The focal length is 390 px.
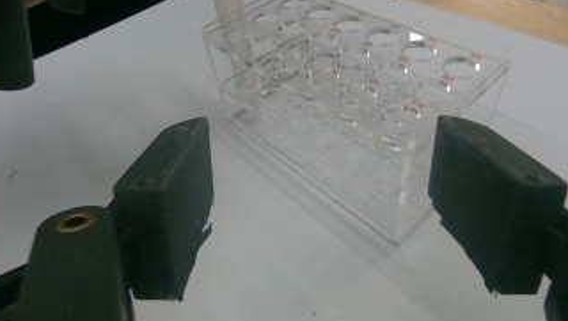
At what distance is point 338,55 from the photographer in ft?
0.67

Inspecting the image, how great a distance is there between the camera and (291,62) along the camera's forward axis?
20.6cm

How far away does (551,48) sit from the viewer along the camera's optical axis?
29.4cm

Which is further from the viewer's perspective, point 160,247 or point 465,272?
point 465,272

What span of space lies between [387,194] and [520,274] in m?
0.13

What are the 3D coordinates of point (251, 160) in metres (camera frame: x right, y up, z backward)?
(-0.022, 0.000, -0.258)

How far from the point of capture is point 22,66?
22.3 centimetres

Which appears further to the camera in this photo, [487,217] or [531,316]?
[531,316]

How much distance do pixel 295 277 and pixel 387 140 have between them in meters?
0.09

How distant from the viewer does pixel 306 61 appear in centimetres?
20.5

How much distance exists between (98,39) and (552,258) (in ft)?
1.41

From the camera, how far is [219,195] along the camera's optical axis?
0.24 m

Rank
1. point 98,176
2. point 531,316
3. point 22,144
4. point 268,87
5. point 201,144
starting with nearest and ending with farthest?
1. point 201,144
2. point 531,316
3. point 268,87
4. point 98,176
5. point 22,144

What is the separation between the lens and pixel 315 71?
198 millimetres

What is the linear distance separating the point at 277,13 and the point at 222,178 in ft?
0.36

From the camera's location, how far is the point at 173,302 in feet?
0.65

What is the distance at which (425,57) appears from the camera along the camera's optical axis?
0.19 m

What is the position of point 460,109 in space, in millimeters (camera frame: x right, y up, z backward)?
(77, 22, -165)

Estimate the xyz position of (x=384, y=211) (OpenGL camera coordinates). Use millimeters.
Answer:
(56, -29, -216)

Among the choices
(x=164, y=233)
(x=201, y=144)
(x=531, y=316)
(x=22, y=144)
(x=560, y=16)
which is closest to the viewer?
(x=164, y=233)

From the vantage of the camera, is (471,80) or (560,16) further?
(560,16)

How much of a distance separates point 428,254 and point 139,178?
0.544 ft

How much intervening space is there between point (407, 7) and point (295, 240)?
0.27 m
